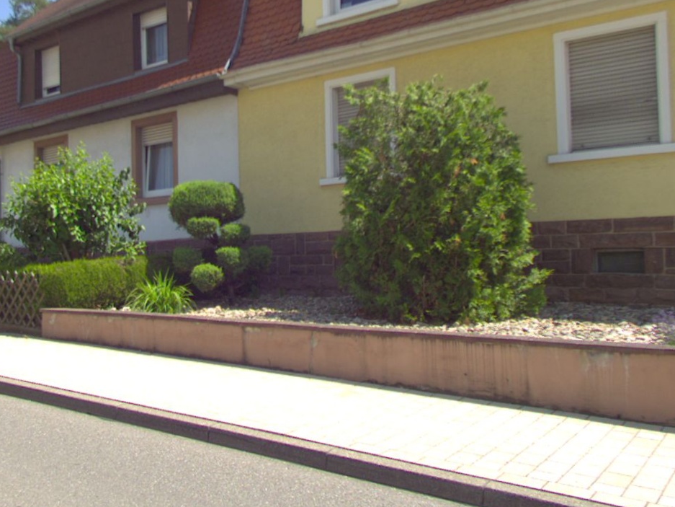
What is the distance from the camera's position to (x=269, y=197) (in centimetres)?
1271

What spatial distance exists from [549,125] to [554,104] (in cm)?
26

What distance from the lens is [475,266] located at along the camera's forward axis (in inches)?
320

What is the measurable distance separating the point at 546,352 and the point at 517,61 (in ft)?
18.2

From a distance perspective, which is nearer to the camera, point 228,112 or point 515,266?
point 515,266

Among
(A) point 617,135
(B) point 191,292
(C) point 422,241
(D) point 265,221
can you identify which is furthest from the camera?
(D) point 265,221

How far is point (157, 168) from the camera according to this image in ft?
49.2

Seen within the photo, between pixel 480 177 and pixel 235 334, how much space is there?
3222 millimetres

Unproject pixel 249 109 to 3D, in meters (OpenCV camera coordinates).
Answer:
(-1.60, -2.54, 12.97)

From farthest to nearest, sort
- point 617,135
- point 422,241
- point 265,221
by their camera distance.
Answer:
point 265,221 > point 617,135 > point 422,241

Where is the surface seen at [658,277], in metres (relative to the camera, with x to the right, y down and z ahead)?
(3.79, 0.27, 9.62)

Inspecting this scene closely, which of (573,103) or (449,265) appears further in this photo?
(573,103)

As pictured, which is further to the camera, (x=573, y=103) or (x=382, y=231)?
(x=573, y=103)

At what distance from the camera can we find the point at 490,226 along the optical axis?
330 inches

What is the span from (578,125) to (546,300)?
9.15 ft

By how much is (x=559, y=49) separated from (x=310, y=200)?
432cm

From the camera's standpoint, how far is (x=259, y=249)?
11.2 metres

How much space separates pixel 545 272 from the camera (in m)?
8.67

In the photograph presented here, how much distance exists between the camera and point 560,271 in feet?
33.6

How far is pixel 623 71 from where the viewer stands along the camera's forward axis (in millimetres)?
9982

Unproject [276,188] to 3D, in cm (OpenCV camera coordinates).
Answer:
(-108, -110, 1261)

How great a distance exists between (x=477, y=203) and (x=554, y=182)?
217cm

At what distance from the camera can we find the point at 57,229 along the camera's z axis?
32.9 ft
